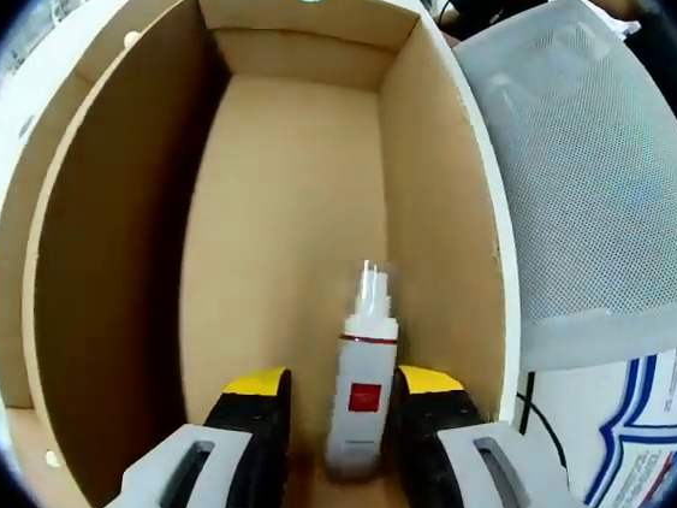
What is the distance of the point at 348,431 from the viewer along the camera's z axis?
0.294 feet

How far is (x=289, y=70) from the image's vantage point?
16.1 centimetres

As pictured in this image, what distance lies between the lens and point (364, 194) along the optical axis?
164 mm

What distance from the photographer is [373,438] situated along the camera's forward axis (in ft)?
0.30

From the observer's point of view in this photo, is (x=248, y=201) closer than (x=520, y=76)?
Yes

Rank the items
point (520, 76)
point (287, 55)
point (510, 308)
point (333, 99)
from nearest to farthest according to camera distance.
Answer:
point (510, 308) → point (287, 55) → point (333, 99) → point (520, 76)

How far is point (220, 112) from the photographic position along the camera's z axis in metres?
0.15

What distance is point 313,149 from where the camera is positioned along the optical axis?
6.34 inches

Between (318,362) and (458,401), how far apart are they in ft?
0.27

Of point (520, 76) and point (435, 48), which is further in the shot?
point (520, 76)

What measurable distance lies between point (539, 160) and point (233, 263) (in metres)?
0.30

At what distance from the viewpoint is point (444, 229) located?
104 millimetres

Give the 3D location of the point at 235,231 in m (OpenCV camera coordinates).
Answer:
(-0.059, -0.013, 0.137)

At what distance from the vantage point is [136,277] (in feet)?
0.32

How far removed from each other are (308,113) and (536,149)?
243 millimetres

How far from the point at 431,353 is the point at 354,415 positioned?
45mm

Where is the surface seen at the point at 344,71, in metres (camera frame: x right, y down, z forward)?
(0.004, -0.145, 0.165)

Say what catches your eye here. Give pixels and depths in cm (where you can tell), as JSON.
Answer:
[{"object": "open cardboard shoe box", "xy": [107, 272]}, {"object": "red label", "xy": [364, 399], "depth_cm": 9.5}, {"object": "grey mesh chair", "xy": [600, 188]}]
